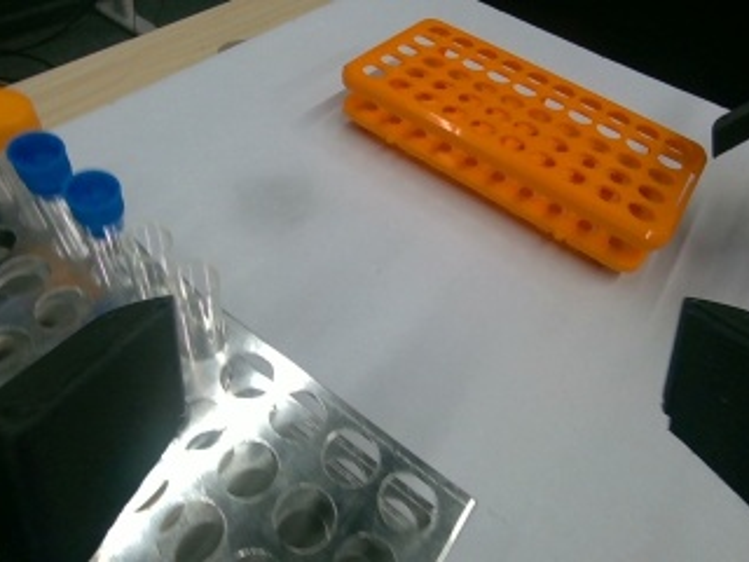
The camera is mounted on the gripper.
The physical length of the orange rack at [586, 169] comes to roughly 23.9 centimetres.
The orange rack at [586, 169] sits 32.2 centimetres from the camera.
